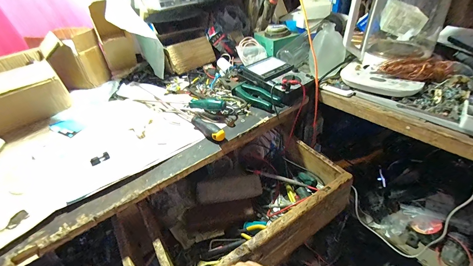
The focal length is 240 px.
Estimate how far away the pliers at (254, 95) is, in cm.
63.7
